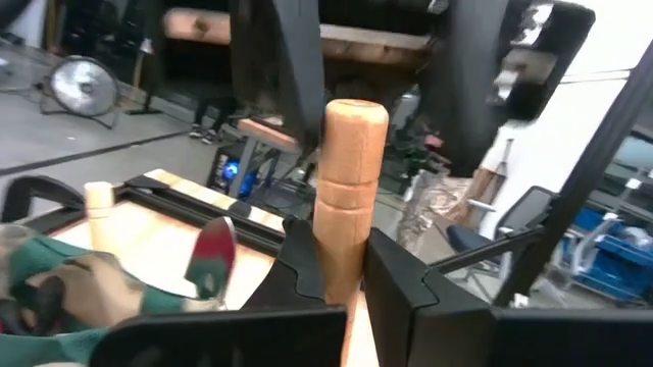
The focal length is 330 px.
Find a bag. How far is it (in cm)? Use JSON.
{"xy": [107, 297], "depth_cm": 21.6}
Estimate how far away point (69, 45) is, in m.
4.202
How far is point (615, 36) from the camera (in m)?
3.294
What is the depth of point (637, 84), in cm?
52.1
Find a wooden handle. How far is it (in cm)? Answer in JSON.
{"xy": [357, 117], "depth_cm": 8.5}
